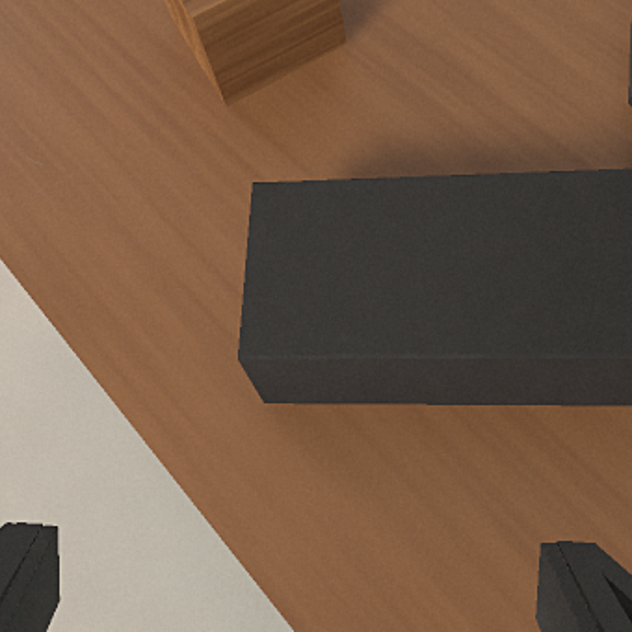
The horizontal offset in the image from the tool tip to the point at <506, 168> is 2 in to the right.
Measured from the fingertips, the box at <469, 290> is 4 in away.
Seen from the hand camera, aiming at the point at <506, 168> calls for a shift up.
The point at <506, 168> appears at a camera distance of 10 in.
